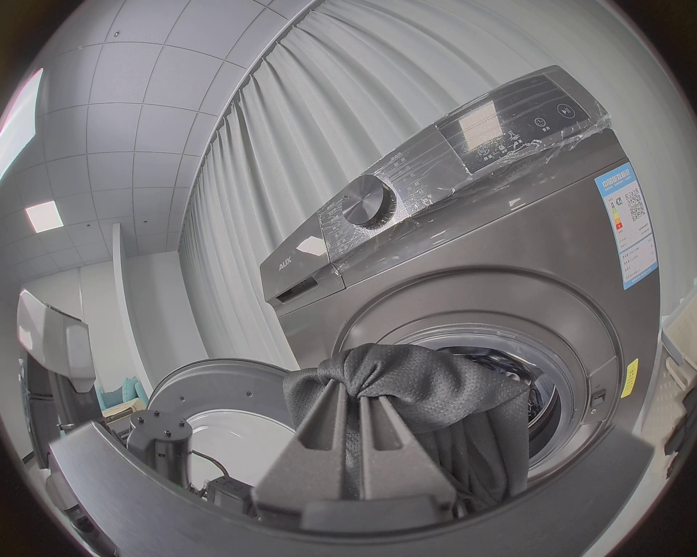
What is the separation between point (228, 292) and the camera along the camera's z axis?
5.605ft

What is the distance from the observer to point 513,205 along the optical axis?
0.426 feet

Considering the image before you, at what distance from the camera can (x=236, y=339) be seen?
1.821m

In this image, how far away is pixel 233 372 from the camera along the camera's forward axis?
0.258m

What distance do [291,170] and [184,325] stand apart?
3807 millimetres

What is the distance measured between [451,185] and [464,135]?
5.8 cm

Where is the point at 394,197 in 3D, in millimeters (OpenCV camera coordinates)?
(49, -87, 190)

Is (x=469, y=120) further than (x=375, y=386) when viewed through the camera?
Yes

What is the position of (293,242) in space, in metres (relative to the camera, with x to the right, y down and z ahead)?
(-0.093, -0.059, 0.308)

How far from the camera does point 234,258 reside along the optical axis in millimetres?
1499

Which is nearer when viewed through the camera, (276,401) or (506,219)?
(506,219)

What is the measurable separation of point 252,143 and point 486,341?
1745 mm

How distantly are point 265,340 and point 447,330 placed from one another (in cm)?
152.4

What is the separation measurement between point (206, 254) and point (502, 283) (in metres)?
2.697

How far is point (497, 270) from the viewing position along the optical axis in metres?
0.154

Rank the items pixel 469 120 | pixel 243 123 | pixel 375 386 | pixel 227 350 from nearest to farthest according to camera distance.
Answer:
1. pixel 375 386
2. pixel 469 120
3. pixel 243 123
4. pixel 227 350

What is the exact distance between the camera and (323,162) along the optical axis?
2.828 feet

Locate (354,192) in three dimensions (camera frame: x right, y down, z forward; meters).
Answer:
(0.006, -0.101, 0.211)

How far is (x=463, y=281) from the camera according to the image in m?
0.177

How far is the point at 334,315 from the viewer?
0.283 meters

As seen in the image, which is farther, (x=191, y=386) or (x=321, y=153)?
(x=321, y=153)

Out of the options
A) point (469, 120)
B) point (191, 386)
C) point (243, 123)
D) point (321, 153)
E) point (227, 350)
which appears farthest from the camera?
point (227, 350)

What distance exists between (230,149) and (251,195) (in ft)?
2.622
